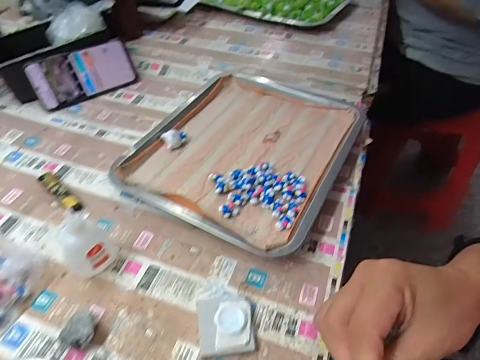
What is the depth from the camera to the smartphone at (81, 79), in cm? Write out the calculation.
Edge pixels: (33, 90), (130, 56)
True size parallel to the image plane ≈ 17.2 cm
Size in the image = √((130 - 33)² + (90 - 56)²) = 103 px
Focal length ≈ 350 px
Distance = focal length × true size / size in the image = 350 × 17.2 / 103 = 58.4 cm
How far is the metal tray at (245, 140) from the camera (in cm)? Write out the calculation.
Edge pixels: (117, 157), (302, 244)
True size parallel to the image plane ≈ 29.3 cm
Size in the image = √((302 - 117)² + (244 - 157)²) = 204 px
Distance = focal length × true size / size in the image = 350 × 29.3 / 204 = 50.3 cm
